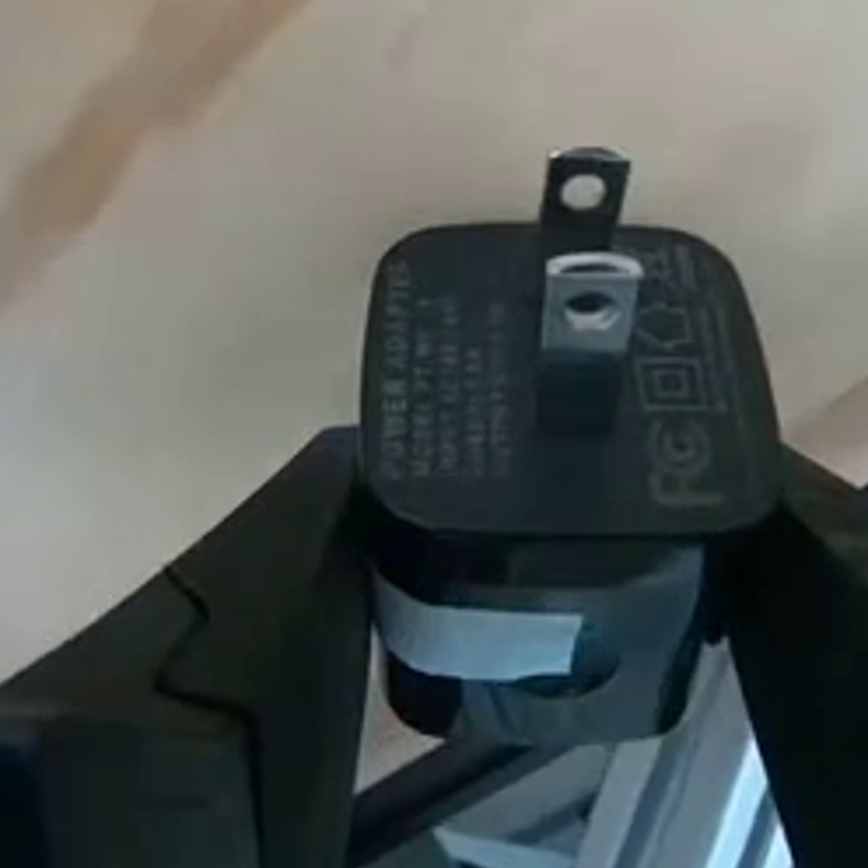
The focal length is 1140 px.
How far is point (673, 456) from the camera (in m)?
0.088
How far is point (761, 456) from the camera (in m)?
0.088
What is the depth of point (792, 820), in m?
0.084
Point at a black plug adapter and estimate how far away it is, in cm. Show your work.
Pixel: (568, 407)
Endpoints: (362, 448), (782, 448)
Size in the image = 782 - 362 = 420 px
Actual size ≈ 3.3 cm
Depth = focal length * actual size / size in the image = 1140 * 3.3 / 420 = 9.0 cm
